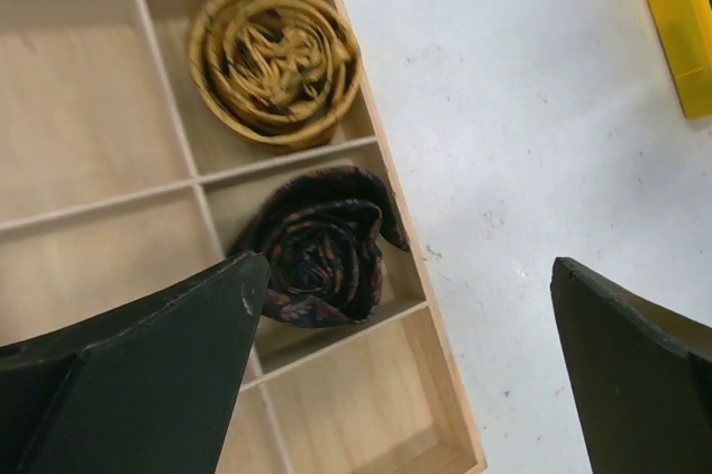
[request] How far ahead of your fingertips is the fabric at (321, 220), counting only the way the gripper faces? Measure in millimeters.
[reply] 80
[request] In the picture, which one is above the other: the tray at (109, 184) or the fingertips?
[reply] the tray at (109, 184)
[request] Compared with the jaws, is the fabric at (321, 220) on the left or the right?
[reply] left
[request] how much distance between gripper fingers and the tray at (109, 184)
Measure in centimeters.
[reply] 20.9
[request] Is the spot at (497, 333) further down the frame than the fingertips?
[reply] yes
